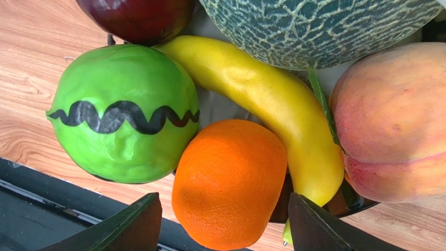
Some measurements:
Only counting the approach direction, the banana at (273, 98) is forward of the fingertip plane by 6 cm.
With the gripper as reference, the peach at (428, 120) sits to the right.
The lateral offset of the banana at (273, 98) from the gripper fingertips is 3 cm to the right.
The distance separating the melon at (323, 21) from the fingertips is 9 cm.
